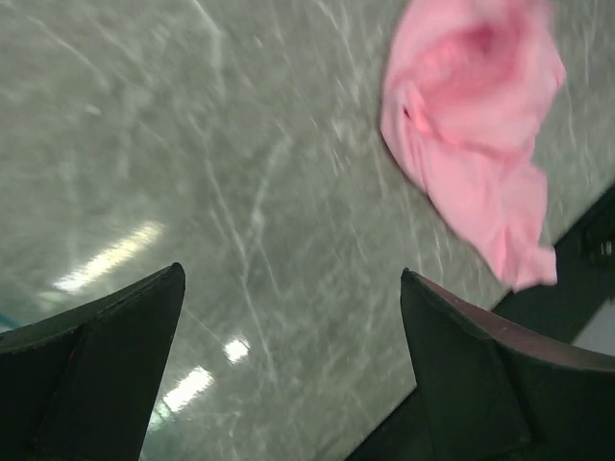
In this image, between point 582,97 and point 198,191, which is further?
point 582,97

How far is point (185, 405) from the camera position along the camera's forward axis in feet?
1.15

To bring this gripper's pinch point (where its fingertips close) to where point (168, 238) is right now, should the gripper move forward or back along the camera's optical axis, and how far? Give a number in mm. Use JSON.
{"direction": "forward", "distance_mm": 207}

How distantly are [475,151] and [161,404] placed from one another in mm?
428

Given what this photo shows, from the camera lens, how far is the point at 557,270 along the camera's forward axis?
50.4 cm

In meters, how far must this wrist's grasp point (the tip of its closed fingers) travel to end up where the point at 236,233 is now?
0.24

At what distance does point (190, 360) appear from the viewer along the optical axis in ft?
1.17

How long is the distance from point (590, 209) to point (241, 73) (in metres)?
0.52

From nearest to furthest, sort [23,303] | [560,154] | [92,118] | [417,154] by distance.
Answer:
[23,303] → [92,118] → [417,154] → [560,154]

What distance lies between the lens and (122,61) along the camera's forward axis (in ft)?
1.16

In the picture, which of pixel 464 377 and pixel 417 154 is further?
pixel 417 154

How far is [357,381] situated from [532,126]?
0.38m

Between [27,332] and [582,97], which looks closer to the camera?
[27,332]

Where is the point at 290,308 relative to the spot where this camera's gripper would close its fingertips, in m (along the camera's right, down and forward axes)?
(-0.010, 0.061, 0.240)

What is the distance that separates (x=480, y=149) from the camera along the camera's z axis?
0.44m

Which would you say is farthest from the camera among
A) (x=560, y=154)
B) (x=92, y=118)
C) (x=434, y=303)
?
(x=560, y=154)

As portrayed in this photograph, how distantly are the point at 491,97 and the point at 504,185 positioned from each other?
11.0cm

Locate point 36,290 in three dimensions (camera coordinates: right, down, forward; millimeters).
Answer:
(-232, 50, 320)

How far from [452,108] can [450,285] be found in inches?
8.16

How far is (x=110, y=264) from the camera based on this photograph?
1.112 ft

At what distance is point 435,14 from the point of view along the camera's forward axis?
0.46 m

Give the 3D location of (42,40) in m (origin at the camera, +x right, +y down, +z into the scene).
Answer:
(-0.236, -0.172, 0.334)

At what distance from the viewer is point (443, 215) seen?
43.7cm

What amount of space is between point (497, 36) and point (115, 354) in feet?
1.83

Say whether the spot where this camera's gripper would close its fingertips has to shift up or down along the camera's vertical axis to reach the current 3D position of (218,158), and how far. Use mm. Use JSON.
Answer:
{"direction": "up", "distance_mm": 92}

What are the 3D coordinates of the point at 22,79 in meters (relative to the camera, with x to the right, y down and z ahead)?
(-0.249, -0.135, 0.327)

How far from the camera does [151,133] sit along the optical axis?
0.36 metres
